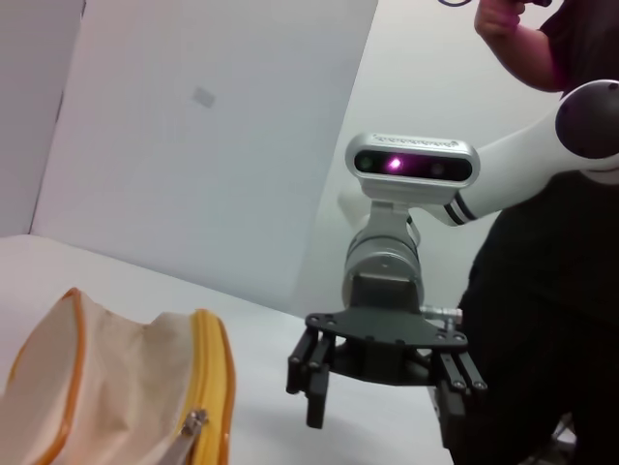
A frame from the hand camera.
- how far away is point (76, 133) from the camera in this shot
Give it in metres.
- Roughly 0.881m
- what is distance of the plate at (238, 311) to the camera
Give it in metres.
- I can't answer that: there isn't a plate in the photo.
- Locate the person and estimate the distance from the camera (metres).
- (542, 292), 0.784m
- Using depth, how far is point (483, 128) from point (123, 20)? Give it in metres.
- Roughly 1.133m
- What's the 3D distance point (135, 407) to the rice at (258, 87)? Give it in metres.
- I don't see any rice in this image.
